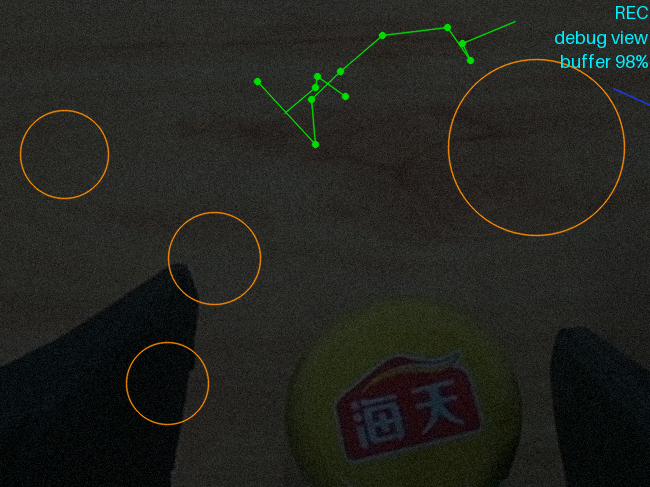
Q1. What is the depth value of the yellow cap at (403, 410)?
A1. ~12.1 centimetres

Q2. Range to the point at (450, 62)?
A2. ~35.2 centimetres

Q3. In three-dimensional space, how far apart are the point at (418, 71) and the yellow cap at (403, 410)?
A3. ~25.0 centimetres

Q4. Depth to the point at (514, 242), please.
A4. ~32.6 centimetres

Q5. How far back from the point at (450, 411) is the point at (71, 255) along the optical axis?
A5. ~21.6 centimetres

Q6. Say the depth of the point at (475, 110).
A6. ~34.5 centimetres

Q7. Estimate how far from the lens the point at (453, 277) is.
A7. ~32.3 centimetres

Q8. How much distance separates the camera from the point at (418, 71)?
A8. ~35.2 centimetres

